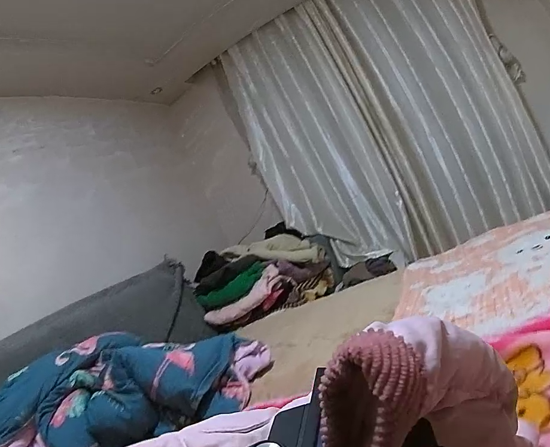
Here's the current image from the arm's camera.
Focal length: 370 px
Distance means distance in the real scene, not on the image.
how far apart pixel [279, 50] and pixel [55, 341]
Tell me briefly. 2.6 meters
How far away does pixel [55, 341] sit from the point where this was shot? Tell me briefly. The depth is 1.5 meters.
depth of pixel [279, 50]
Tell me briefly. 2.9 meters or so.
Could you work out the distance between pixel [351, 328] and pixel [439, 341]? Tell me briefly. About 1.2 meters.
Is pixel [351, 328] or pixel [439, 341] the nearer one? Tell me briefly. Pixel [439, 341] is closer.
